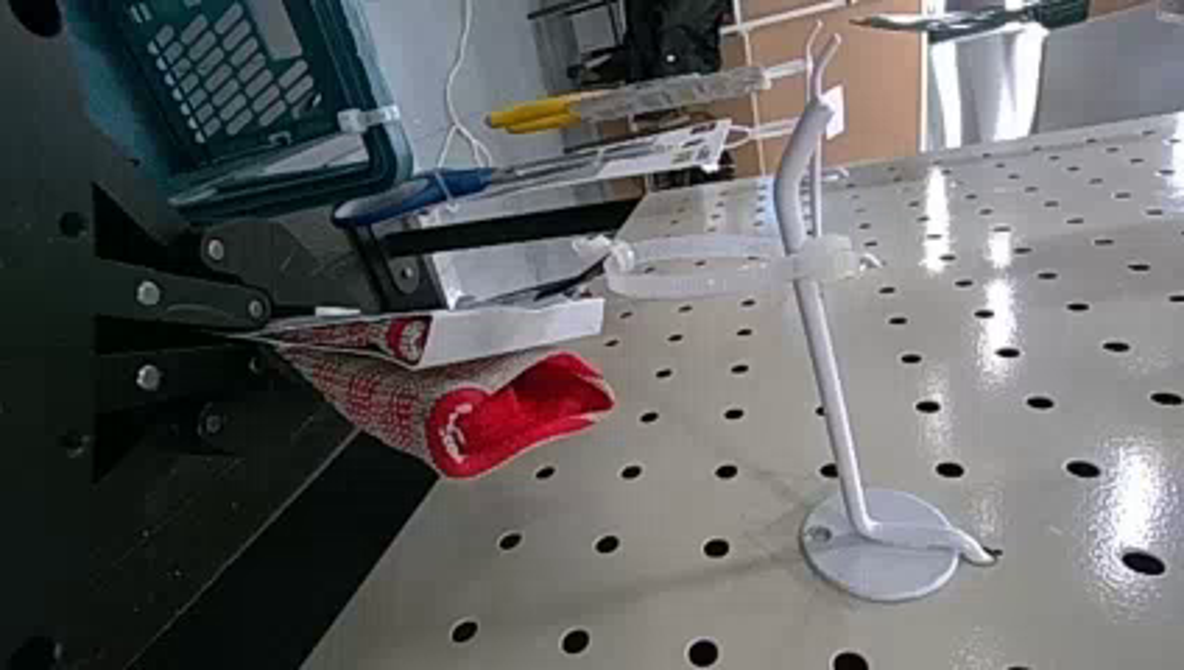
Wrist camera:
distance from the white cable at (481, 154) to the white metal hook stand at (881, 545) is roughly 243.6 cm
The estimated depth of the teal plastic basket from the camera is 37.9 cm.
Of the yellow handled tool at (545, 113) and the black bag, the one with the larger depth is the black bag.
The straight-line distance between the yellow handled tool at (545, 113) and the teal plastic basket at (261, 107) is 18.5 cm.
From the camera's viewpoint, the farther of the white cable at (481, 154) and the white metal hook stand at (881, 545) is the white cable.
